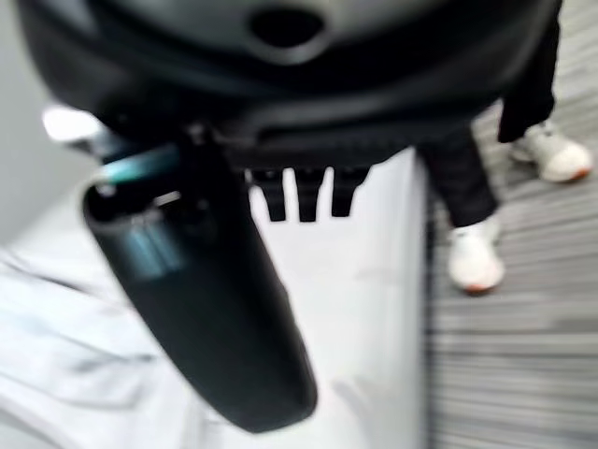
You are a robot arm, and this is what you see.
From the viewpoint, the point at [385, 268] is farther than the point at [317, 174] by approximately 10.5 in.
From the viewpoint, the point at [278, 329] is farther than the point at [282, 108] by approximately 1.1 in.
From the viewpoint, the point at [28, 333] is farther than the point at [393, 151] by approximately 13.2 in.
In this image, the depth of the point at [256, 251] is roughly 3.0 in.
